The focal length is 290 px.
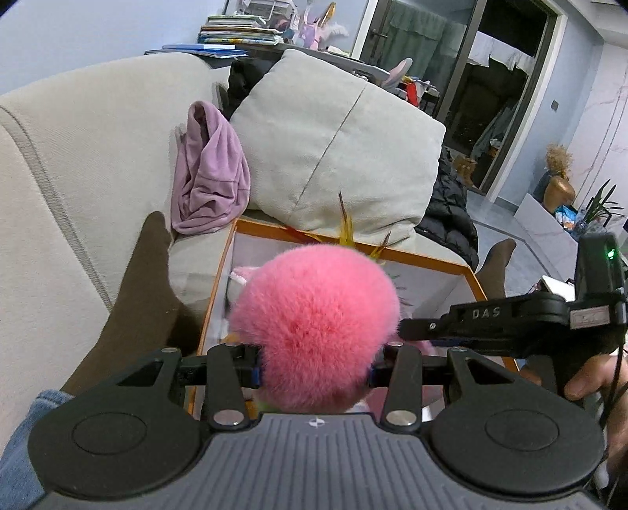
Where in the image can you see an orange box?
(433, 262)

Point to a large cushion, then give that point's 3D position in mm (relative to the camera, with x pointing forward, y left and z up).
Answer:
(334, 145), at (507, -37, 198)

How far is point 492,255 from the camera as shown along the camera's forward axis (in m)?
0.560

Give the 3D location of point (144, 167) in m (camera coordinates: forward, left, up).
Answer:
(0.360, 0.244, 0.127)

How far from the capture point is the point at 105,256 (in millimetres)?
286

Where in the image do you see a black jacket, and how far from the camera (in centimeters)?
(448, 212), 65.1 centimeters

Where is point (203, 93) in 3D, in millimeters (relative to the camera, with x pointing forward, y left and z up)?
(555, 248, 362)

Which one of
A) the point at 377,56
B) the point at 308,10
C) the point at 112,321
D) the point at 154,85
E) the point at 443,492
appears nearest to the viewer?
the point at 443,492

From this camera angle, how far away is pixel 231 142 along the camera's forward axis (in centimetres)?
44.0

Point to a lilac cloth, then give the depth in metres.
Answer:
[208, 172], 0.414 metres

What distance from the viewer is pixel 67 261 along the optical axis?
22.4cm

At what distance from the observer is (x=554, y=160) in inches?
75.40

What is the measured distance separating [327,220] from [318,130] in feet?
0.559

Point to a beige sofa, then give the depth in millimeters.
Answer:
(78, 137), 238 millimeters

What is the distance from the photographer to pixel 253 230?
11.91 inches

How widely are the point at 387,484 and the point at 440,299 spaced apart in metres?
0.379

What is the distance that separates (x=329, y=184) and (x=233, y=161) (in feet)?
0.541

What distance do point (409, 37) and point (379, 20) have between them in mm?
909

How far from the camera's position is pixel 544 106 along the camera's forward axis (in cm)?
185.7

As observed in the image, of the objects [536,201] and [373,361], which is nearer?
[373,361]

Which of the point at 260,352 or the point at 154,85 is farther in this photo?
the point at 154,85

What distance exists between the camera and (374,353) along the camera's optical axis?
0.101 meters

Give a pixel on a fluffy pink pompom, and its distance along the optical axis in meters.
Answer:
(314, 318), 0.103 meters
